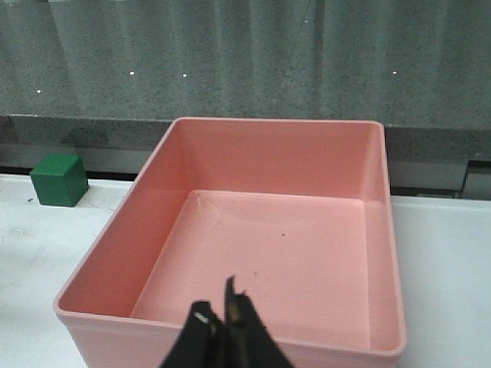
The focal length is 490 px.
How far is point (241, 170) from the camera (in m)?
0.606
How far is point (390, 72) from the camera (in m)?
0.683
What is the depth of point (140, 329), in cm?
33.4
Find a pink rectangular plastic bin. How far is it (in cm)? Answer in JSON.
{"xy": [278, 204], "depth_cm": 59.9}
